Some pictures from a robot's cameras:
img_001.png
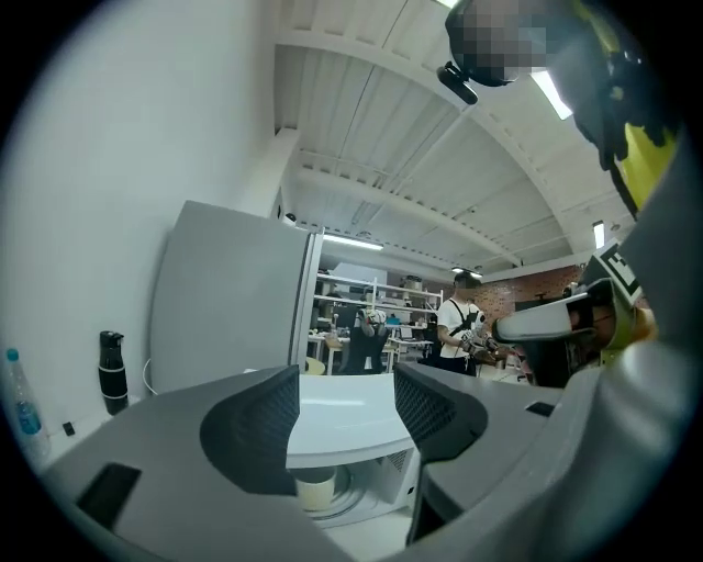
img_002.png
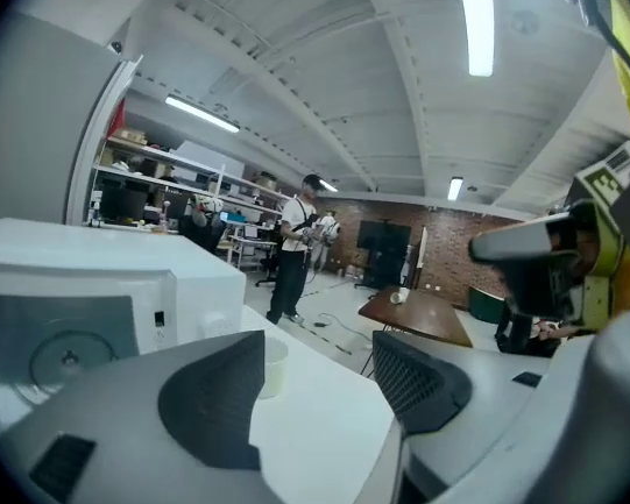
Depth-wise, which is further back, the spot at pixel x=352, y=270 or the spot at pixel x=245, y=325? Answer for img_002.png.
spot at pixel x=352, y=270

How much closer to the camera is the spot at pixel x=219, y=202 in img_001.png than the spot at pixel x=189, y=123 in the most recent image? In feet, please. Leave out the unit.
5.2

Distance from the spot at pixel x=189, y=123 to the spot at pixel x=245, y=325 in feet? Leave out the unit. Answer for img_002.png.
12.2

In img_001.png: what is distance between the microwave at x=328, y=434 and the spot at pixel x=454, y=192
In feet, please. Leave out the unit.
8.8

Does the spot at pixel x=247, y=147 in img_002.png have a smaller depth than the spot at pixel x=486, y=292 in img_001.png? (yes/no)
yes

